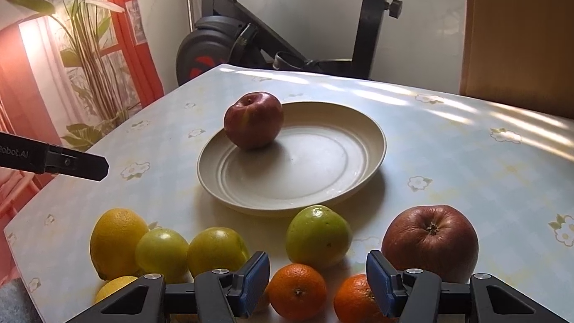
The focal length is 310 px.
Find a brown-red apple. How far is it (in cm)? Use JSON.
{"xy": [430, 242], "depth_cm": 17.4}
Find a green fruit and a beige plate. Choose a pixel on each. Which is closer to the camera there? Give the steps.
Green fruit: at (319, 235), depth: about 20.7 cm
Beige plate: at (316, 176), depth: about 30.9 cm
Depths: 20.7 < 30.9
Answer: green fruit
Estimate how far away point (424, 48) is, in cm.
101.2
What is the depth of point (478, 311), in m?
0.064
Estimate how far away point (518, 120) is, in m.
0.378
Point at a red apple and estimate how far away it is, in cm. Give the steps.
Pixel: (253, 119)
Edges: (231, 141), (279, 101)
Size in pixels = sqrt((279 - 231)^2 + (141 - 101)^2) = 62 px
True size: about 6.9 cm
Distance from the camera = focal length * true size / size in pixels = 310 * 6.9 / 62 = 34.5 cm
